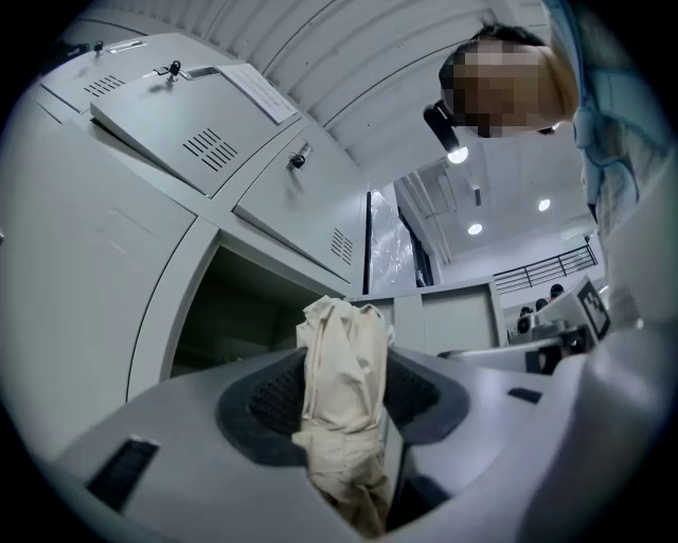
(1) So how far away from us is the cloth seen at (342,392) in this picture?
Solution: I'd say 3 inches.
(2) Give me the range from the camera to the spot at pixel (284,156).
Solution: It's about 10 inches away.
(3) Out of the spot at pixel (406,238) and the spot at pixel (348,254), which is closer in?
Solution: Closer: the spot at pixel (348,254)
